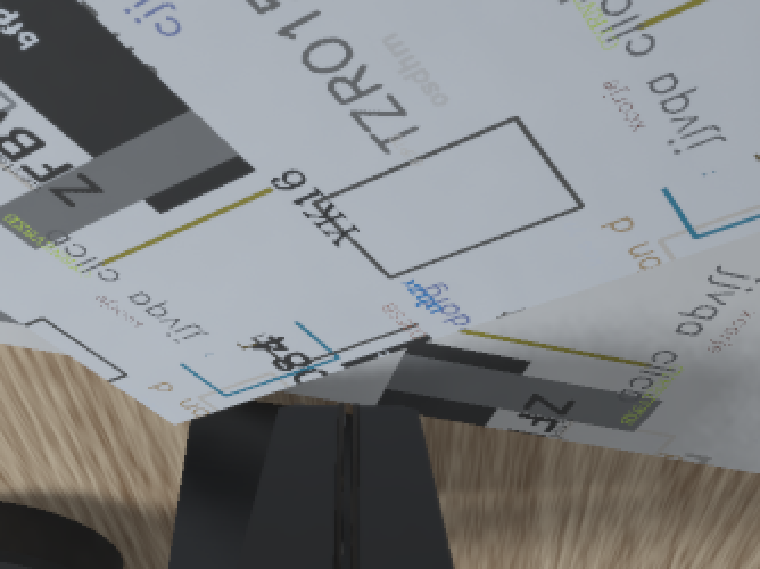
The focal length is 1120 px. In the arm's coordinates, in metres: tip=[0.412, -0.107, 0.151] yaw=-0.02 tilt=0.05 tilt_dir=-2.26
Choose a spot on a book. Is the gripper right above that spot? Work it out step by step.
Book: pixel (385, 37)
Going straight down, the gripper lands at: (369, 12)
Offset right in the picture ≈ 0.002 m
Offset up in the picture ≈ -0.005 m
Picture right, in the arm's axes = (cos(yaw), sin(yaw)) = (cos(-0.02), sin(-0.02)) = (1.000, -0.020)
Picture up, in the arm's axes = (-sin(yaw), cos(yaw)) = (0.020, 1.000)
Move = offset right × picture right + offset up × picture up = 0.002 × (1.000, -0.020) + (-0.005) × (0.020, 1.000) = (0.002, -0.005) m
Target = tip + move = (0.412, -0.107) + (0.002, -0.005) = (0.414, -0.112) m
Length of the move = √(0.002² + (-0.005)²) = 0.005 m
Lined up (within 0.02 m)? 0.005 < 0.02, so yes
